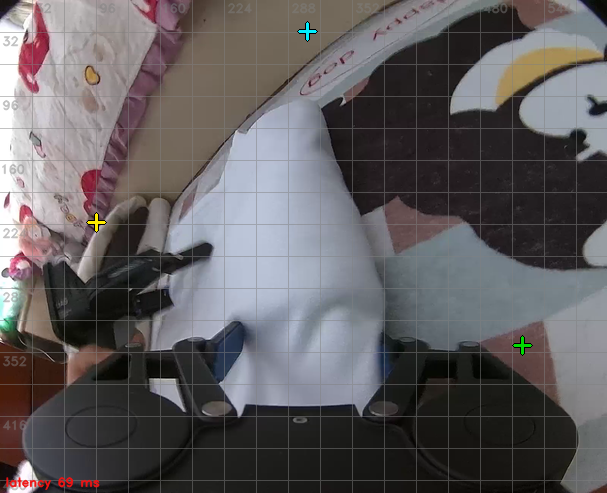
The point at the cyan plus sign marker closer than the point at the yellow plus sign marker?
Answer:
yes
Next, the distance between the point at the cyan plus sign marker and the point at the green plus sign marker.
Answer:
roughly 17.8 inches
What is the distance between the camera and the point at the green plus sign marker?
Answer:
roughly 3.8 inches
